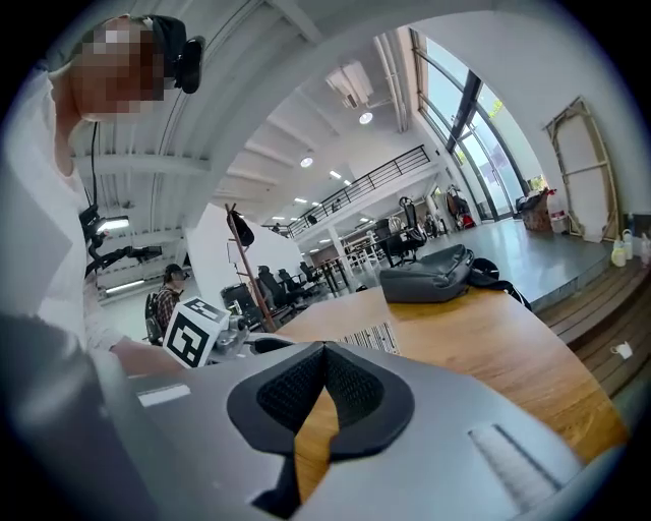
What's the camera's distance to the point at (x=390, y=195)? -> ~215.9 inches
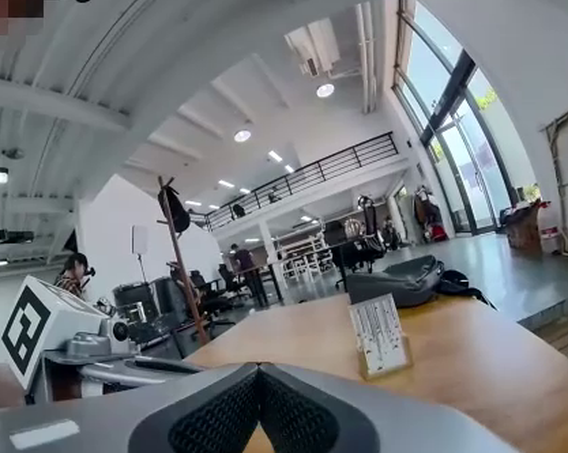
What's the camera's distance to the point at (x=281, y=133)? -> ~260.9 inches
